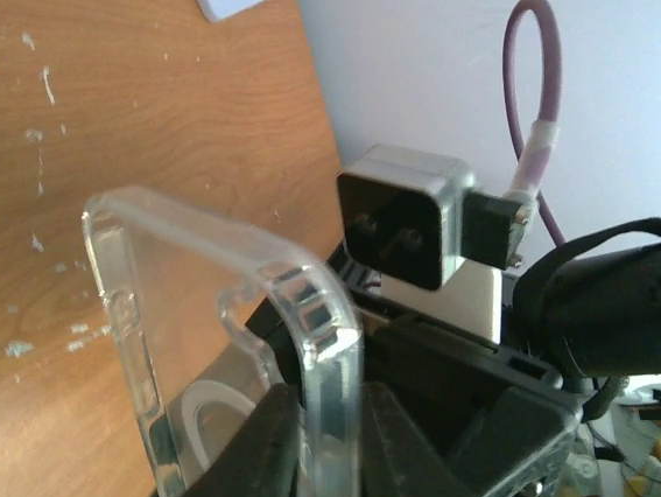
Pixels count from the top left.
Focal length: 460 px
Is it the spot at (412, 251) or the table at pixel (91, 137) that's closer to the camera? the spot at (412, 251)
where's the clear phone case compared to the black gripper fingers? the clear case is held between the black gripper fingers.
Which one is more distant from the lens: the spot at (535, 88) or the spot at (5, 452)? the spot at (535, 88)
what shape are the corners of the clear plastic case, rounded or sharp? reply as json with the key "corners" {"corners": "rounded"}
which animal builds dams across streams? the beaver
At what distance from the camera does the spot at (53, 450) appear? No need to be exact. around 9in
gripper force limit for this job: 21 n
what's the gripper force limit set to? 21 n
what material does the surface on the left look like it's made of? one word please wood
